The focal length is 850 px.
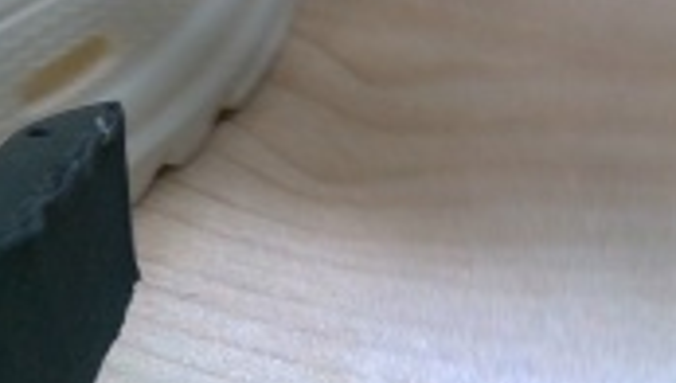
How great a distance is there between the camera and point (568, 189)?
16.4cm

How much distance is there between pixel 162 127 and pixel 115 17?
2.6cm

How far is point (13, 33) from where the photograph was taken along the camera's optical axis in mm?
127

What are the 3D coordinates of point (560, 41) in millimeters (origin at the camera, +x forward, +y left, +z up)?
(182, -49, 33)

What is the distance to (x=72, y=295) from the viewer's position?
0.081 meters

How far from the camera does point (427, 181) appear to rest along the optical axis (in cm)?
16.6

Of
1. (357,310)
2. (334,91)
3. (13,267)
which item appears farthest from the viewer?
(334,91)

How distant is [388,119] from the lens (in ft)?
0.570

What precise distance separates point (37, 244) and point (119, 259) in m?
0.019

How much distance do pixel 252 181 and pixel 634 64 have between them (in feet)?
0.279

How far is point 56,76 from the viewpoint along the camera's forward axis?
136mm

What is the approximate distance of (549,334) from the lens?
15.1cm

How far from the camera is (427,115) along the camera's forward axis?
0.174 metres

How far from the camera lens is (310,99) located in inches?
6.99

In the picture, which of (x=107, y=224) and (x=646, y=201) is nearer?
(x=107, y=224)

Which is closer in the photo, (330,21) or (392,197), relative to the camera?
(392,197)

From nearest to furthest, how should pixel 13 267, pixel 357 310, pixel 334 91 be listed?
pixel 13 267
pixel 357 310
pixel 334 91

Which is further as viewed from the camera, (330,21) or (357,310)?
(330,21)

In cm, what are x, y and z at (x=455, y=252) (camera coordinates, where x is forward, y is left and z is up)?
(15.9, -2.2, -1.1)

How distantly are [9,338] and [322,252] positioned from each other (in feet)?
0.306

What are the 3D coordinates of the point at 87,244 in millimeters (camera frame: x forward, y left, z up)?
(85, 24, -5)

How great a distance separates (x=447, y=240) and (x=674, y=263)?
0.042m
